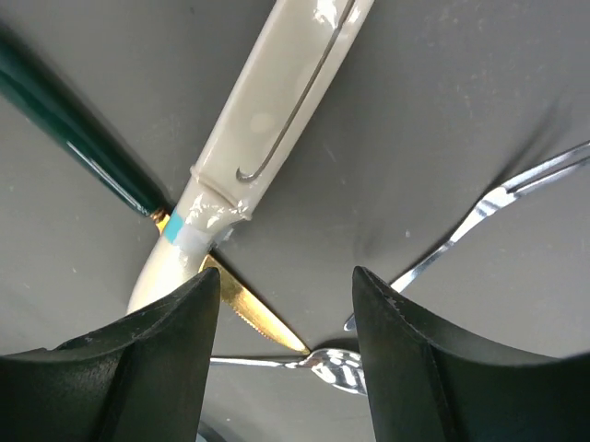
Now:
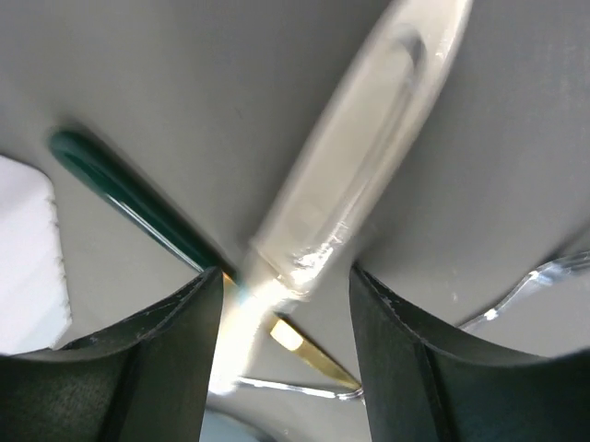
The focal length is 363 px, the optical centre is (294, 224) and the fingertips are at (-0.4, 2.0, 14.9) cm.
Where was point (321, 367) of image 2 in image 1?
[267, 330]
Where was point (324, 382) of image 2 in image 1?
[270, 349]
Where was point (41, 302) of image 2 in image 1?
out of view
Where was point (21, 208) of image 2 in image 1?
out of view
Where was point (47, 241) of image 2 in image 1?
out of view
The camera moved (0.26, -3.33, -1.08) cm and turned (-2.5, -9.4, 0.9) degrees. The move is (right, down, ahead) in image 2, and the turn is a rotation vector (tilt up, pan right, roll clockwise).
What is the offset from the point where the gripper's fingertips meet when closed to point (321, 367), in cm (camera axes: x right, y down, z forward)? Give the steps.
Same point in image 1: (267, 330)
Lens distortion: small
Corrected for the turn = (267, 330) rotated by (2.5, 9.4, -0.9) degrees = (328, 313)
Disparity in y = 313 - 367 = -54 px
Pixels from centre = 313 - 224 = 89 px
Depth = (focal length × move down - pixels from centre × move ahead) / disparity = (363 × (-3.33) - 89 × (-1.08)) / (-54) = (-1208.79 - (-96.12)) / (-54) = -1112.67 / (-54) = 20.6 cm
Right of the camera = (x - centre x) × depth / focal length = (321 - 294) × 20.6 / 363 = 1.5 cm
Down from the camera = (y - centre y) × depth / focal length = (367 - 224) × 20.6 / 363 = 8.1 cm
From the fingertips = (right, down, depth) - fingertips = (1.5, 8.1, 20.6) - (-0.4, 2.0, 14.9) = (1.9, 6.1, 5.7) cm
Between the fingers? no
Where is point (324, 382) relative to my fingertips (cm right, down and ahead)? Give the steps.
Same point in image 1: (270, 349)
Lens distortion: small
Corrected for the turn = (270, 349) rotated by (2.5, 9.4, -0.9) degrees = (331, 332)
Disparity in y = 332 - 382 = -50 px
Pixels from centre = 332 - 224 = 108 px
Depth = (focal length × move down - pixels from centre × move ahead) / disparity = (363 × (-3.33) - 108 × (-1.08)) / (-50) = (-1208.79 - (-116.64)) / (-50) = -1092.15 / (-50) = 21.8 cm
Right of the camera = (x - centre x) × depth / focal length = (324 - 294) × 21.8 / 363 = 1.8 cm
Down from the camera = (y - centre y) × depth / focal length = (382 - 224) × 21.8 / 363 = 9.5 cm
From the fingertips = (right, down, depth) - fingertips = (1.8, 9.5, 21.8) - (-0.4, 2.0, 14.9) = (2.2, 7.5, 6.9) cm
Between the fingers? no
